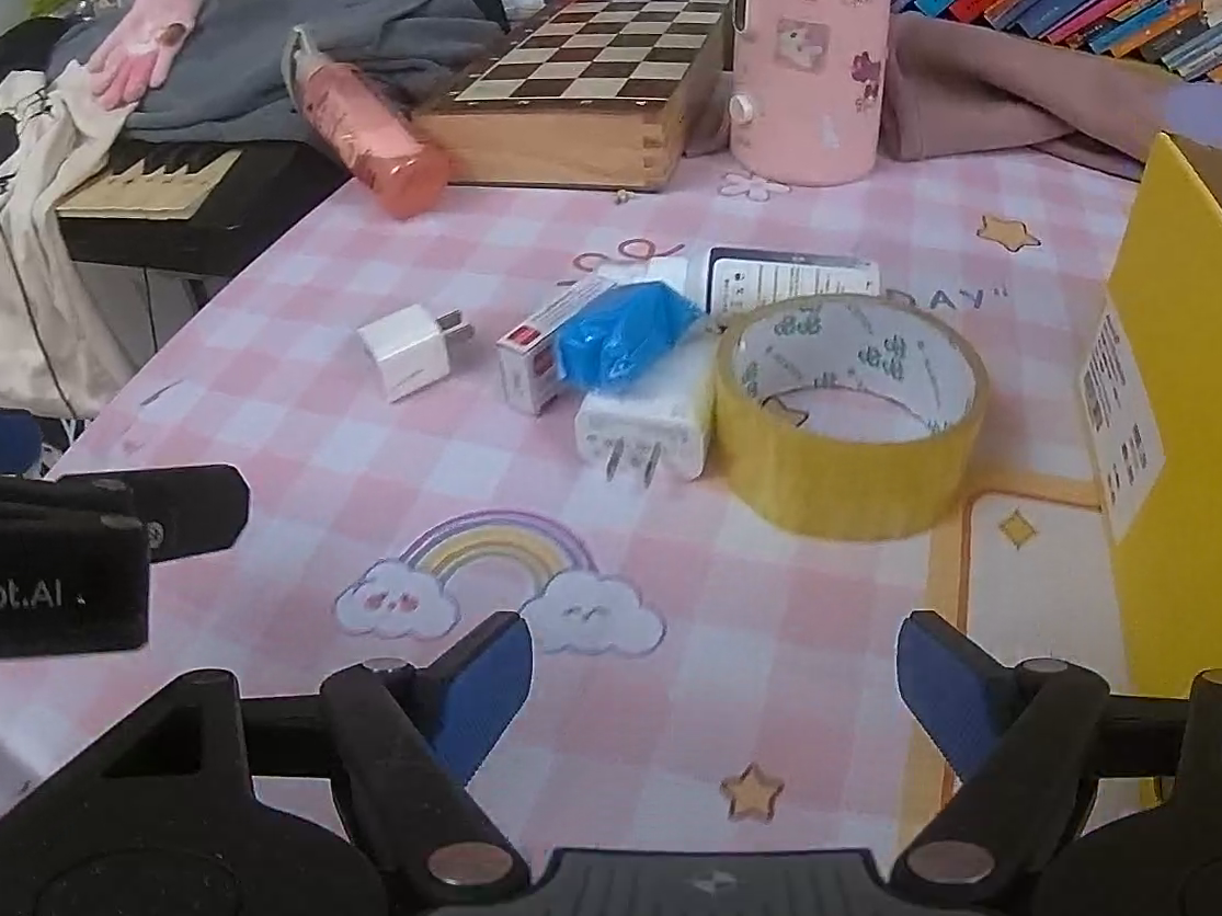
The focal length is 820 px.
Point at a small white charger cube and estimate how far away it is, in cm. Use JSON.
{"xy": [406, 352], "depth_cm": 29.8}
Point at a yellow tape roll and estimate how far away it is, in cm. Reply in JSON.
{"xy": [849, 412], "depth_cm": 30.7}
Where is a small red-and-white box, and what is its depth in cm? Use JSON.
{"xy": [537, 352], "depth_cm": 28.8}
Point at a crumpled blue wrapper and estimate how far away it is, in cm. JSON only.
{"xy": [623, 335], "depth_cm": 26.3}
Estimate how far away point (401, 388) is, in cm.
30.5
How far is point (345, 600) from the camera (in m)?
0.24
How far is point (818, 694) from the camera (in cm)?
22.4
